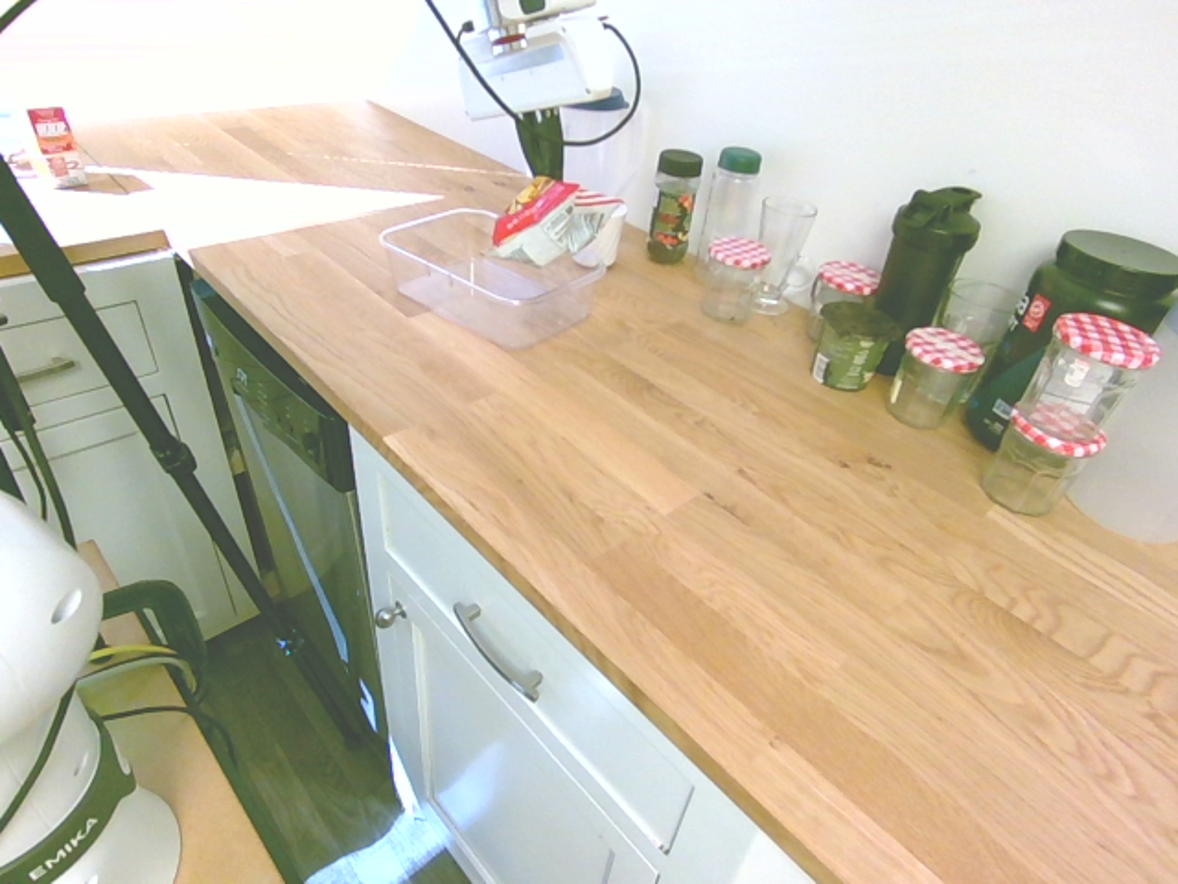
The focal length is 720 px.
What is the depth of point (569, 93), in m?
0.691
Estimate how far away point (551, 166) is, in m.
0.765
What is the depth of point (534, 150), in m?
0.768
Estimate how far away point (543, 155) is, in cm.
76.3
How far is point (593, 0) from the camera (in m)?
0.669
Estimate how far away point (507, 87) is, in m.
0.745
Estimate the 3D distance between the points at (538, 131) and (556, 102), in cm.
5.0
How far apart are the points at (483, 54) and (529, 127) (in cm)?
8.6
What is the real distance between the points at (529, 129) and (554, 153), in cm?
3.7
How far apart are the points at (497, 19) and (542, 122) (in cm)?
10.1
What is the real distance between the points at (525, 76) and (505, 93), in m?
0.038
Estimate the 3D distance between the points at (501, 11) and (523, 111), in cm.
9.5
